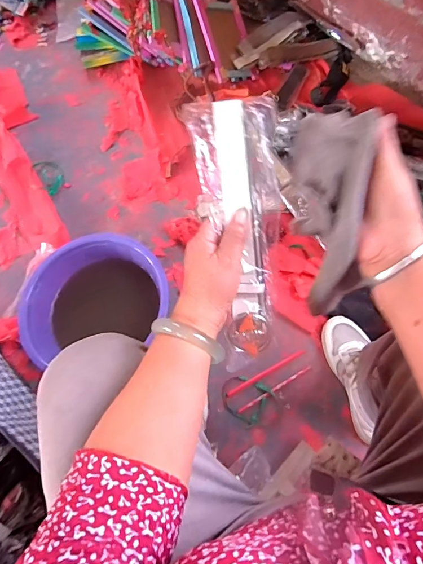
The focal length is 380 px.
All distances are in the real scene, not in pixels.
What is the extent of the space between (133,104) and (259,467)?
3.130 ft

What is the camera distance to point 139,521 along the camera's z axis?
1.018 feet

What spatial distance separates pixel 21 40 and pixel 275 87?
0.844 meters

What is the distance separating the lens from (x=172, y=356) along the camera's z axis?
1.154 ft

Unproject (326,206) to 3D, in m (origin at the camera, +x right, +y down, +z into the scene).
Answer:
(0.104, -0.068, 0.331)

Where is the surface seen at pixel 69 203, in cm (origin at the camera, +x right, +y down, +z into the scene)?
(-36.5, -20.7, 100.8)

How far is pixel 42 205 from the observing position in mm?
987

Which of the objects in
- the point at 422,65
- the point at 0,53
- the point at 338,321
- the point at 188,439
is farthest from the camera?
the point at 0,53

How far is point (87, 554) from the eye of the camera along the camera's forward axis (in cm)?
29.2

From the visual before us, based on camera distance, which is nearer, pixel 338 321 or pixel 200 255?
pixel 200 255

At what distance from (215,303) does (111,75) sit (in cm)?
103.0

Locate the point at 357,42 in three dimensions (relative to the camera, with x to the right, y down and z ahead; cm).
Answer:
(43.3, -70.8, 103.2)

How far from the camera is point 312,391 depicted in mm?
808

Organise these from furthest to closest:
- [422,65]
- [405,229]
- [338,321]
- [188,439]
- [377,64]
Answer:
[377,64] → [422,65] → [338,321] → [188,439] → [405,229]

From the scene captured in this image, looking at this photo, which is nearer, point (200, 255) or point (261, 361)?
point (200, 255)

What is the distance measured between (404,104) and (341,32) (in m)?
0.304

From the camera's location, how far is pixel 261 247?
15.56 inches

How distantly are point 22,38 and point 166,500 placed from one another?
1.429m

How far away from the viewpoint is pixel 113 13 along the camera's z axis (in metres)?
1.028

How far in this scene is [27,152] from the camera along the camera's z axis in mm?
1061

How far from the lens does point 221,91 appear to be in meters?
1.052

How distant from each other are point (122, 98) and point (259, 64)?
15.84 inches
